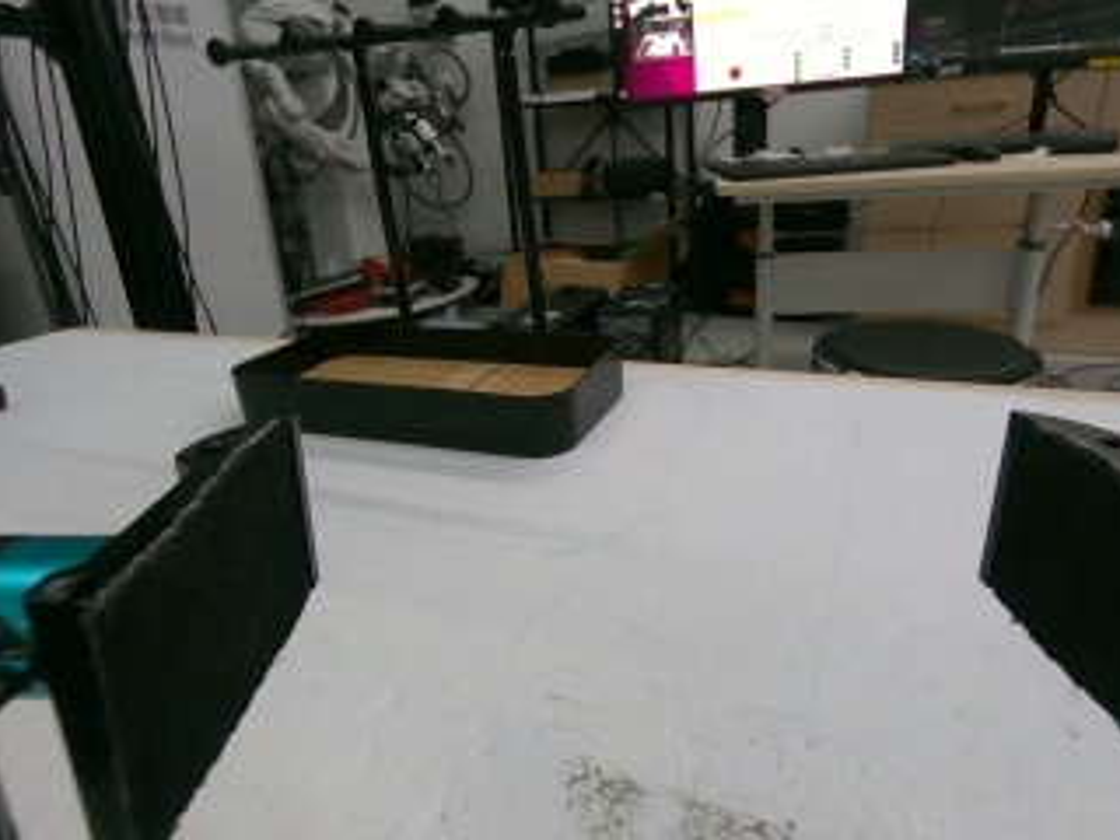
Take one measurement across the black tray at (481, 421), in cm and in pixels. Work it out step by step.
True span ≈ 19.8 cm
Opposite edges: (235, 383), (617, 397)
Span in the image = sqrt((617 - 235)^2 + (397 - 383)^2) = 382 px
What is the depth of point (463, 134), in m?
3.095
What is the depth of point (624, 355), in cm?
179.8
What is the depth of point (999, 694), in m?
0.191
